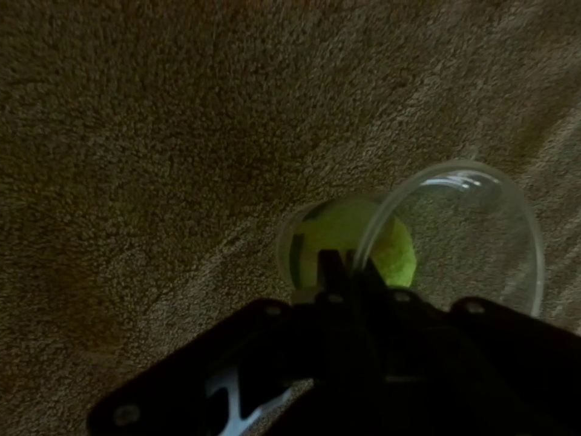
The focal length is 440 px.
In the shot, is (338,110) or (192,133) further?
(338,110)

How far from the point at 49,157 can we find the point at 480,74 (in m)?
0.265

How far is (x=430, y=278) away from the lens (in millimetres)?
342

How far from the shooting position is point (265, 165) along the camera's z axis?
0.253 meters

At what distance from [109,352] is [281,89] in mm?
176

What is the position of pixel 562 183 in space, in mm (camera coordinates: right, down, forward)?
(217, -27, 369)

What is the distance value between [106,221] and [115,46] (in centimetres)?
8.5

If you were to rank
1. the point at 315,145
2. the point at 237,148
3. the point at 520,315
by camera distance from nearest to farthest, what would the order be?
the point at 520,315 < the point at 237,148 < the point at 315,145

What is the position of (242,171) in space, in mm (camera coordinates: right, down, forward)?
(-27, -26, 249)

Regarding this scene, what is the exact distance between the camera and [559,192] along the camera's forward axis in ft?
1.215

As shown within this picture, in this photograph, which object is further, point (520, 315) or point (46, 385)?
point (46, 385)

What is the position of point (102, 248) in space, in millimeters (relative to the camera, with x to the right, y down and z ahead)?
(-98, 16, 226)

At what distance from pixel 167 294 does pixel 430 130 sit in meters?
0.197

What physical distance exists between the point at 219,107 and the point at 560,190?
0.290 metres

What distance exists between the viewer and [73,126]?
0.206 metres

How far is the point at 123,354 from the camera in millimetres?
249

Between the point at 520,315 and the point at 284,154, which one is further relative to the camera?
the point at 284,154

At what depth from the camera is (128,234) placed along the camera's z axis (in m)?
0.231

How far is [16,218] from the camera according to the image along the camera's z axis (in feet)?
0.673

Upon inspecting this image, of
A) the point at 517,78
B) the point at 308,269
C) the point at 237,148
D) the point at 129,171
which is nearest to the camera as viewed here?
the point at 308,269

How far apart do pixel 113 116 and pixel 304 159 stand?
0.355 feet

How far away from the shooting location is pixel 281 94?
246mm

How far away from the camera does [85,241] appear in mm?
221
